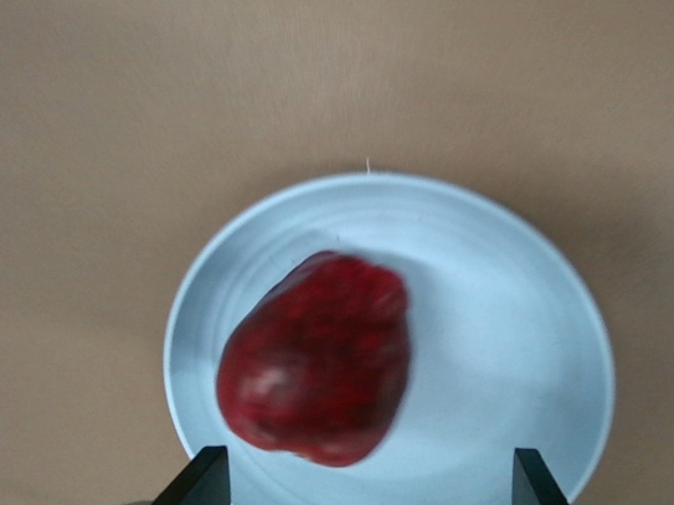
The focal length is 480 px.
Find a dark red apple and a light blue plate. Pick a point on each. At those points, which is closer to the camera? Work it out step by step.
Dark red apple: pixel (317, 359), depth ~ 17.7 cm
Light blue plate: pixel (520, 325), depth ~ 21.6 cm
Comparison: 17.7 < 21.6
Closer: dark red apple
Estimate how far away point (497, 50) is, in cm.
19.2
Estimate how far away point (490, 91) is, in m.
0.20
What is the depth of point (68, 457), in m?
0.27
